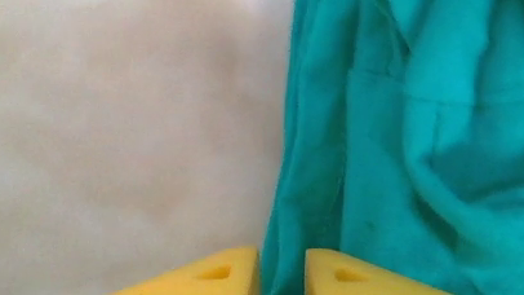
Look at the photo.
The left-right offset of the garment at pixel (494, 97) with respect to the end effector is 4.3 cm right.
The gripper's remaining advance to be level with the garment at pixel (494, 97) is 2.4 cm.
